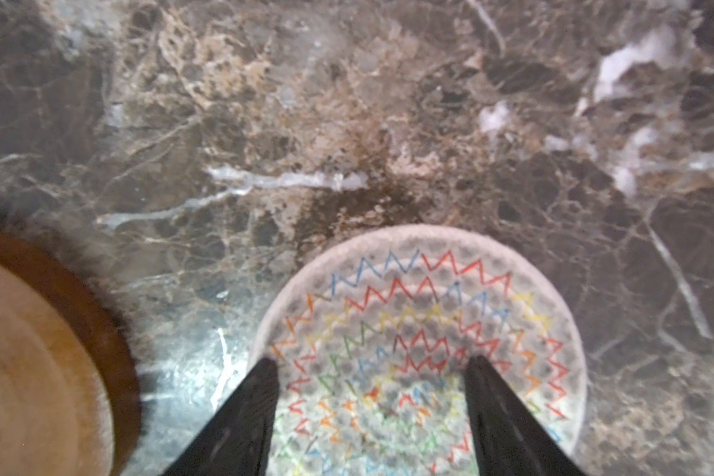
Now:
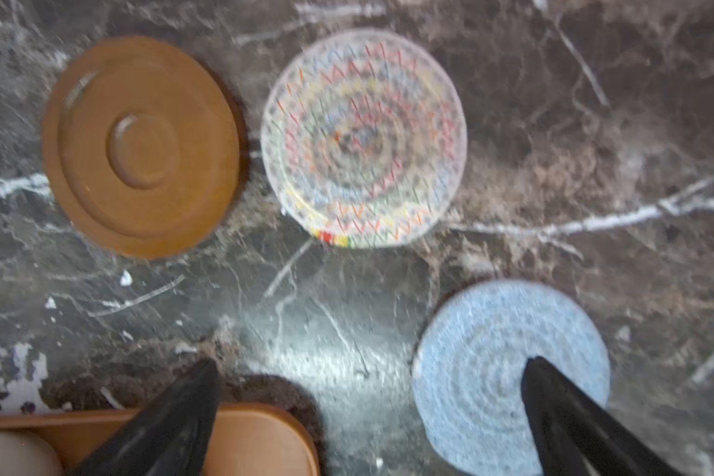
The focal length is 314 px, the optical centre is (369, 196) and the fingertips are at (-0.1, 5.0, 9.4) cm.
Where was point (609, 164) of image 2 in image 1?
[701, 417]
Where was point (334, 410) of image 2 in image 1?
out of view
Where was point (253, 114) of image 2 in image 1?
[146, 335]
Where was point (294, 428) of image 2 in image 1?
out of view
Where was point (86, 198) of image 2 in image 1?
out of view
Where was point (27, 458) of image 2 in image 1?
out of view
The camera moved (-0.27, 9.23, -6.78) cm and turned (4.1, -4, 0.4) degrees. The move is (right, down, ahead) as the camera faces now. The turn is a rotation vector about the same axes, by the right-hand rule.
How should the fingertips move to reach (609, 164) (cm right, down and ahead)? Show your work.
Same point in image 1: (701, 417)
Lens distortion: small
With the camera's turn undone = (701, 417) rotated by (-4.1, 4, -0.4) degrees = (776, 471)
Parallax in y = 471 - 164 = 307 px
Pixels from centre = 471 - 196 = 275 px
Depth = (focal length * move down - pixels from centre * move ahead) / parallax = (314 * 9.23 - 275 * (-6.78)) / 307 = (2898.22 - (-1864.5)) / 307 = 4762.72 / 307 = 15.5 cm
Right of the camera = (x - centre x) * depth / focal length = (609 - 369) * 15.5 / 314 = 11.8 cm
Down from the camera = (y - centre y) * depth / focal length = (164 - 196) * 15.5 / 314 = -1.6 cm
From the fingertips = (right, down, depth) - fingertips = (11.8, -1.6, 15.5) - (-0.1, 5.0, 9.4) = (11.9, -6.6, 6.1) cm
Would closing now pinch that exact spot? no
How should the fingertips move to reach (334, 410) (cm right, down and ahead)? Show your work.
Same point in image 1: out of view, so can't triangulate
Depth by eye ~ 18.4 cm
Right of the camera ~ -2.0 cm
Down from the camera ~ 11.7 cm
From the fingertips = (right, down, depth) - fingertips = (-2.0, 11.7, 18.4) - (-0.1, 5.0, 9.4) = (-1.9, 6.7, 9.0) cm
Would closing now pinch that exact spot? no
